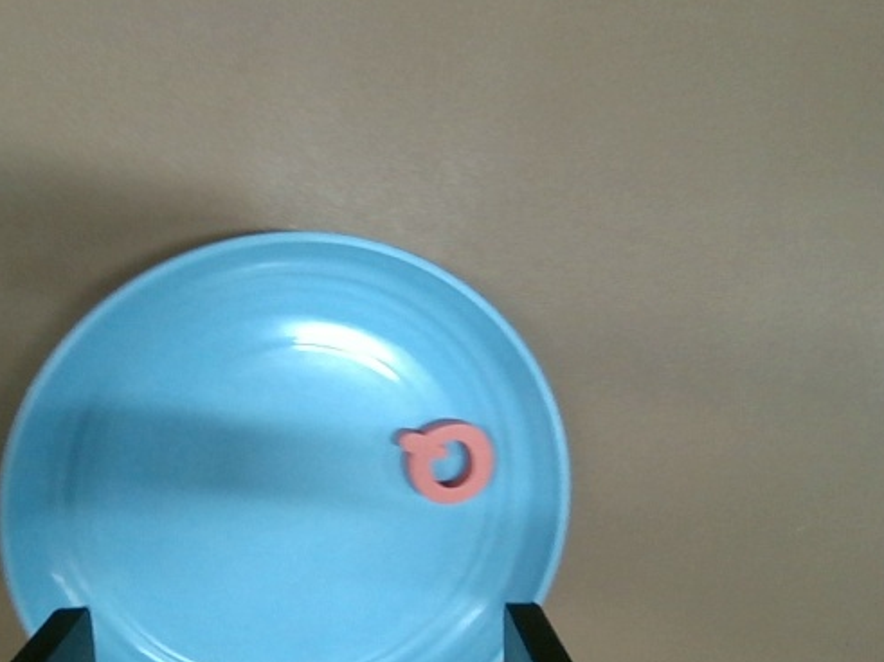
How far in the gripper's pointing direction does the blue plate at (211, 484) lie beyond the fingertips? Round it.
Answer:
Roughly 9 centimeters.
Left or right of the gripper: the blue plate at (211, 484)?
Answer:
Left.
